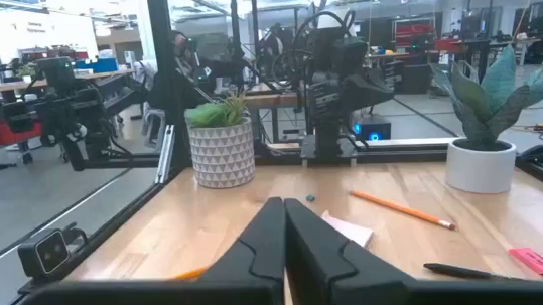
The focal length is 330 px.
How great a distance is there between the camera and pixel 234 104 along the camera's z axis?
0.67m

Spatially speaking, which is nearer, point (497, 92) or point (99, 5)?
point (497, 92)

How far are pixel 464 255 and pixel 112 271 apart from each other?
0.44 meters

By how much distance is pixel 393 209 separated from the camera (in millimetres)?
527

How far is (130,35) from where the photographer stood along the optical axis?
4495 mm

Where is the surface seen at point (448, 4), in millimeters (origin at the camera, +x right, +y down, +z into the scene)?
(2453, -2053, 4701)

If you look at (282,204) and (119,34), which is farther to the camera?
(119,34)

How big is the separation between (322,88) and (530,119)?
462.7 cm

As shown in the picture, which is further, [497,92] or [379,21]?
[379,21]

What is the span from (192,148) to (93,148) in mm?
309

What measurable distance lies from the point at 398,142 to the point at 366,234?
427 millimetres

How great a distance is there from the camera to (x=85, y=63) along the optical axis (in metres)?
3.86

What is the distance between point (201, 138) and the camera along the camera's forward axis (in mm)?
630

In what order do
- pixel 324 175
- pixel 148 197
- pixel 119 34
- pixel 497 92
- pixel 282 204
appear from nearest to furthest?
1. pixel 282 204
2. pixel 497 92
3. pixel 148 197
4. pixel 324 175
5. pixel 119 34

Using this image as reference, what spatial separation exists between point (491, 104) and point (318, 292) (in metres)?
0.58

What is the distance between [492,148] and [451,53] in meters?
4.96

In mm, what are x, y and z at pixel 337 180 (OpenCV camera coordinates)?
(131, 56, 658)

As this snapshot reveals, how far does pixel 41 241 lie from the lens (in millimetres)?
381

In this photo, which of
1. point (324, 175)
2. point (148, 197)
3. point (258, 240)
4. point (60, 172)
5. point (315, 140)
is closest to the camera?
point (258, 240)

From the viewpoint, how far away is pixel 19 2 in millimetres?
4424

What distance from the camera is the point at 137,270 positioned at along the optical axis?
1.344 ft

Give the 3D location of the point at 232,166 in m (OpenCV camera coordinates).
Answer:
(-0.078, 0.028, 0.645)

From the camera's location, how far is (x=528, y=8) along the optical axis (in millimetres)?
4369
